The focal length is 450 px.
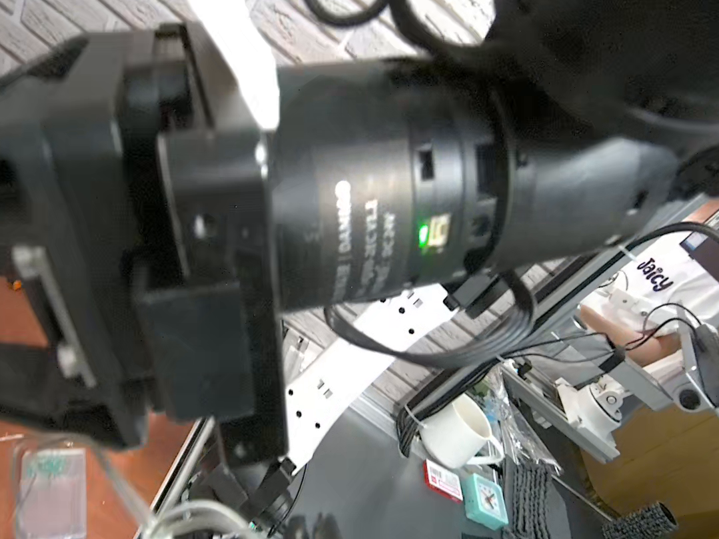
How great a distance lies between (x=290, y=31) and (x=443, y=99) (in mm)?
498

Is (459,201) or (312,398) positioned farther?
(312,398)

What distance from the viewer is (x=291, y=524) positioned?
1.678 feet

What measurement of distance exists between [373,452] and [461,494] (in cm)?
17.5

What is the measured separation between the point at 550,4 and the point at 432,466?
73.6 cm

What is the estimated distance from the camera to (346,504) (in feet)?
1.907

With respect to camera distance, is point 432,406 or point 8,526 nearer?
point 8,526

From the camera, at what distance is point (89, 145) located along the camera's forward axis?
0.064 meters

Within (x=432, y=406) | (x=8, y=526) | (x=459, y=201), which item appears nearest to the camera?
(x=459, y=201)

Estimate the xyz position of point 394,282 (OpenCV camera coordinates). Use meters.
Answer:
(0.008, 0.003, 0.110)

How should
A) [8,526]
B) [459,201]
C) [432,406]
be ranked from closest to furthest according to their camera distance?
[459,201]
[8,526]
[432,406]

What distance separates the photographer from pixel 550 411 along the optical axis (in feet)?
3.755

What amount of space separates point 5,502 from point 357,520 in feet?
1.285

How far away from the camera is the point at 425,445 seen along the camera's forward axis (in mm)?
753

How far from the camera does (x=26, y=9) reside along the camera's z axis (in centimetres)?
55.0

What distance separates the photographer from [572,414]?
45.83 inches

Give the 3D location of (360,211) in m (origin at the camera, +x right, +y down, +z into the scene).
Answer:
(0.000, -0.011, 0.096)

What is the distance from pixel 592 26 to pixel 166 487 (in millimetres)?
497

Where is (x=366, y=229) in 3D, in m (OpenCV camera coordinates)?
(0.001, -0.008, 0.098)

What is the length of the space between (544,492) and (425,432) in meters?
0.250

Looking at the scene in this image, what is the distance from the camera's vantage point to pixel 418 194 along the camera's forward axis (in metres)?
0.099

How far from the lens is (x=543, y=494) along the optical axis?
0.810 meters
